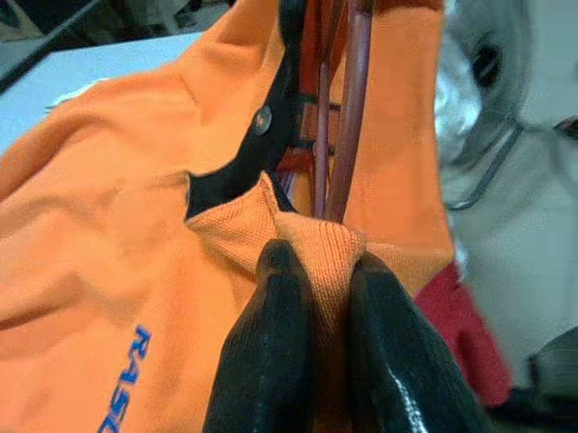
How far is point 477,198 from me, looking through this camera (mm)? About 1007 mm.
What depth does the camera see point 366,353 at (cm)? About 6.2 cm.
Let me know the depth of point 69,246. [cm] About 20.9 cm.
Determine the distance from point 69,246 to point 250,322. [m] About 0.187 m.
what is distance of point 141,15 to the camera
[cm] About 98.4 cm.
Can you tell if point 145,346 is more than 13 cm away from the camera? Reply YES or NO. YES.
